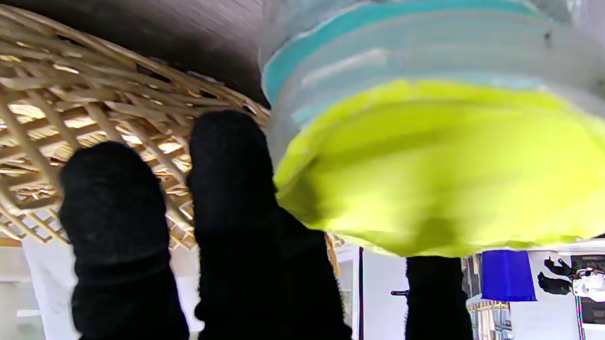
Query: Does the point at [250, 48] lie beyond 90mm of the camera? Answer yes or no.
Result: Yes.
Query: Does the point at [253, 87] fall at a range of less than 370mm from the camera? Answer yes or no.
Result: Yes.
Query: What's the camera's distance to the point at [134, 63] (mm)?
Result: 163mm.
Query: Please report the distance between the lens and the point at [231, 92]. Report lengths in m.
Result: 0.200m.
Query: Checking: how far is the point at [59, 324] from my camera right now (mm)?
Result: 483mm.
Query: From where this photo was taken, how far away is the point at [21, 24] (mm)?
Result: 138mm.
